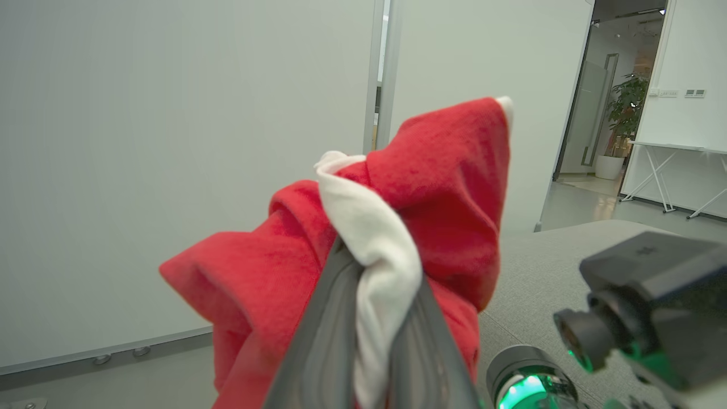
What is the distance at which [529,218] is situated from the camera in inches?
51.01

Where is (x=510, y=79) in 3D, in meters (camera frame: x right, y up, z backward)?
(0.539, 0.429, -1.010)

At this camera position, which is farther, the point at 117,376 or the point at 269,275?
the point at 117,376

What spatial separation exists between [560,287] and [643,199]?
3.60 metres

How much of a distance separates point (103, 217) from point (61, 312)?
0.24 meters

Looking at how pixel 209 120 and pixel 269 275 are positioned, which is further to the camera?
pixel 209 120

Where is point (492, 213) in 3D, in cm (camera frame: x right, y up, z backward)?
(4.1, -0.6, -8.8)

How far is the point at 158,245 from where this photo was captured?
619mm

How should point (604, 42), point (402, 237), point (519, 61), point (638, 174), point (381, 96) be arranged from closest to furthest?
point (402, 237) < point (381, 96) < point (519, 61) < point (638, 174) < point (604, 42)

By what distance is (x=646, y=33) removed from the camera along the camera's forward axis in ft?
11.78

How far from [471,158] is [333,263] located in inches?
1.91

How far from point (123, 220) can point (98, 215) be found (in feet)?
0.15

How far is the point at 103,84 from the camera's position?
50.1 cm

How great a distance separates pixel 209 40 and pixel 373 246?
26.90 inches

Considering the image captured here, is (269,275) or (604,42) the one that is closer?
(269,275)

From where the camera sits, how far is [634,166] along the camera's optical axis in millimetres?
2873

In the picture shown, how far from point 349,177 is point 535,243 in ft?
2.60

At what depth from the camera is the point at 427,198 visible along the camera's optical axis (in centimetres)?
8.0

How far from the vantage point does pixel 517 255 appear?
2.130 ft

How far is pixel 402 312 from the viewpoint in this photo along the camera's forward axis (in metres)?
0.06

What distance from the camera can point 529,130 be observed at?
113.3 cm

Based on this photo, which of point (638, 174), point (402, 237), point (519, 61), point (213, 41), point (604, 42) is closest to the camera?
point (402, 237)

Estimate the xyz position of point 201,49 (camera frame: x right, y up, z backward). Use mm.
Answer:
(-338, 305, -563)
